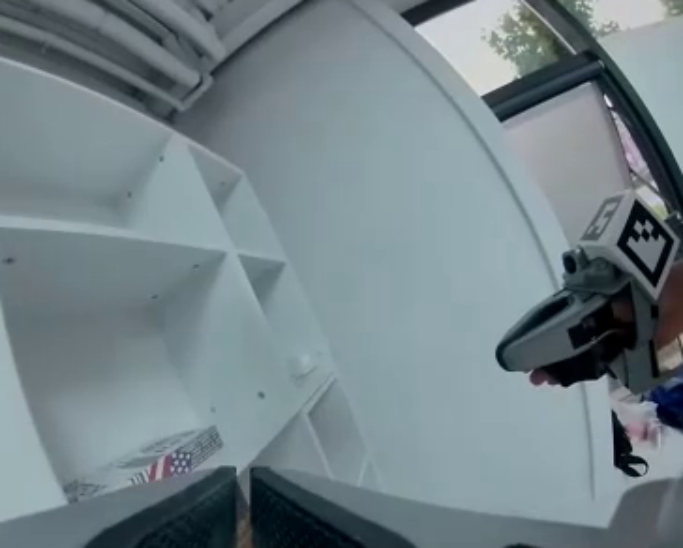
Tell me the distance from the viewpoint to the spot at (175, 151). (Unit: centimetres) 52.7 centimetres
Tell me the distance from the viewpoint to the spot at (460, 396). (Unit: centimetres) 101.4 centimetres
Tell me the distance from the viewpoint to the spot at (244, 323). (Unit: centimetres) 47.5 centimetres
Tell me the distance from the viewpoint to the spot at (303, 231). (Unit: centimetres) 115.1 centimetres
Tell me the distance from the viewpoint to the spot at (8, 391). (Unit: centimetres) 7.8 centimetres
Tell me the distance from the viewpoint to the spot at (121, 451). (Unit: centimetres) 29.3 centimetres
